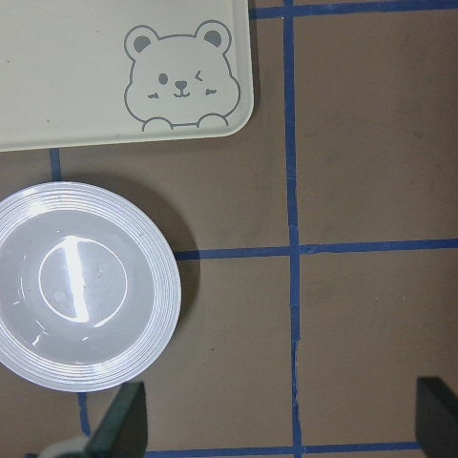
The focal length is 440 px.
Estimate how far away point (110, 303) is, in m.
0.48
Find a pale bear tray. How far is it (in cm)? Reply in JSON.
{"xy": [47, 73], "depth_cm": 43.8}
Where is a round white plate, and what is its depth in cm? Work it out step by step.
Position in the image: (72, 291)
Endpoints: (72, 182), (72, 390)
Size in pixels = 390 - 182 = 208 px
Real size ~ 22.4 cm
Distance from the camera = focal length * real size / size in pixels = 440 * 22.4 / 208 = 47.4 cm
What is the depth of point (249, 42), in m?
0.43
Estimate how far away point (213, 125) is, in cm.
44.7
